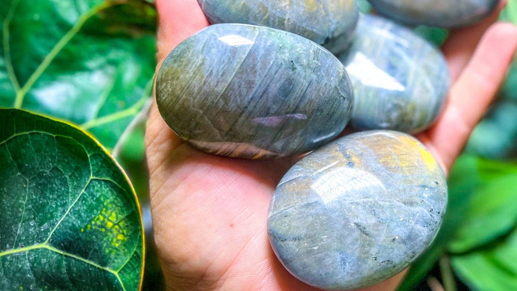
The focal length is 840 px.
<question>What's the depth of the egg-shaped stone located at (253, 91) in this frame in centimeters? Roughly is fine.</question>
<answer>28</answer>
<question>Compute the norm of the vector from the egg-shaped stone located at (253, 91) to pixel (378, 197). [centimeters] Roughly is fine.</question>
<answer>6</answer>
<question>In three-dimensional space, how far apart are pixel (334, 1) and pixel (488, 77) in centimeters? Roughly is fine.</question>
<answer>8</answer>
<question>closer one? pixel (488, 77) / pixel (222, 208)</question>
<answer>pixel (222, 208)</answer>
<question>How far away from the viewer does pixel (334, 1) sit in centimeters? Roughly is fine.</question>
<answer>32</answer>
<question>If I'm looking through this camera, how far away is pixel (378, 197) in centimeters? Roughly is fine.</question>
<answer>29</answer>
